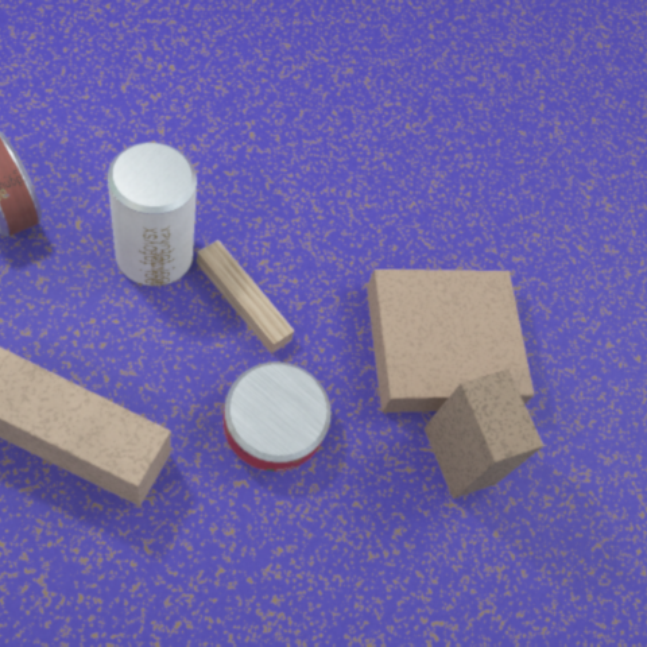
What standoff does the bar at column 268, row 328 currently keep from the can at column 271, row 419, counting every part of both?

about 0.021 meters

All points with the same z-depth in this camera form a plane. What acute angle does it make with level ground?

about 28 deg

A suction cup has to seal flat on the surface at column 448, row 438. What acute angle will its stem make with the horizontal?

about 0 deg

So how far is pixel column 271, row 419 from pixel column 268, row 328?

about 0.089 meters

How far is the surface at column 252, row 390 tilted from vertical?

about 90 deg

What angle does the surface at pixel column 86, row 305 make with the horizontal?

about 0 deg

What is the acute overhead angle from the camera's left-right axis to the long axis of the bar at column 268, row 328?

about 51 deg

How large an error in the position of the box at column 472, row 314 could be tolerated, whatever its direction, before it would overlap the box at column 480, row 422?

about 0.005 meters

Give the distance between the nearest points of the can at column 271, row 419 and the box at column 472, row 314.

about 0.051 meters

